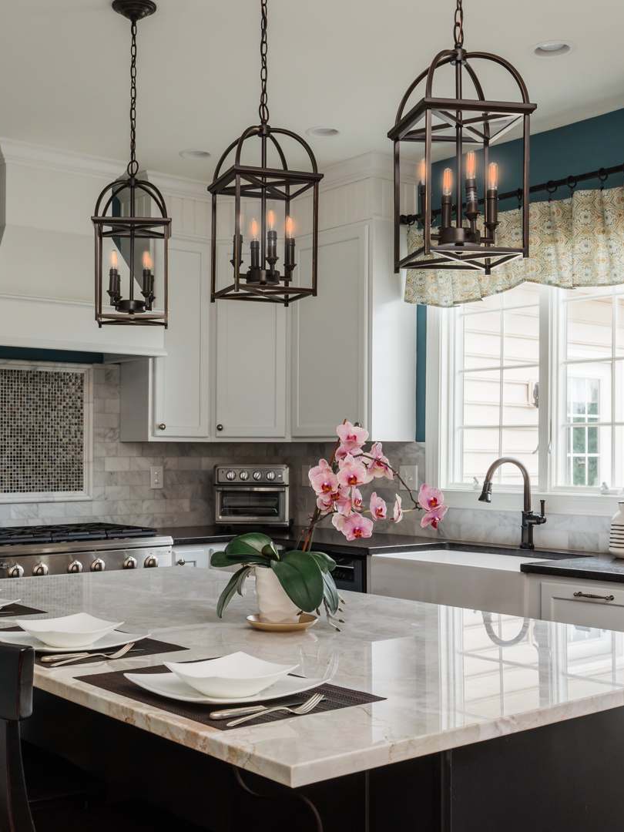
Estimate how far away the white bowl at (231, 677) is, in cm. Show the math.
Edges: (186, 684), (295, 666)
Real span ≈ 18.4 cm
Apparent span = sqrt((295 - 186)^2 + (684 - 666)^2) = 110 px
Focal length ≈ 1040 px
Depth = focal length * real span / apparent span = 1040 * 18.4 / 110 = 174.0 cm
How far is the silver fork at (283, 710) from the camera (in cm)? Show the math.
Edges: (226, 727), (325, 697)
Real span ≈ 16.4 cm
Apparent span = sqrt((325 - 226)^2 + (727 - 697)^2) = 103 px
Depth = focal length * real span / apparent span = 1040 * 16.4 / 103 = 165.6 cm
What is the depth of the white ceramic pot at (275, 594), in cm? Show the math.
Edges: (269, 567), (269, 623)
Real span ≈ 12.8 cm
Apparent span = 623 - 567 = 56 px
Depth = focal length * real span / apparent span = 1040 * 12.8 / 56 = 237.7 cm
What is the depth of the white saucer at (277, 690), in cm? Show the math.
Edges: (124, 677), (327, 681)
Real span ≈ 33.9 cm
Apparent span = sqrt((327 - 124)^2 + (681 - 677)^2) = 203 px
Depth = focal length * real span / apparent span = 1040 * 33.9 / 203 = 173.7 cm
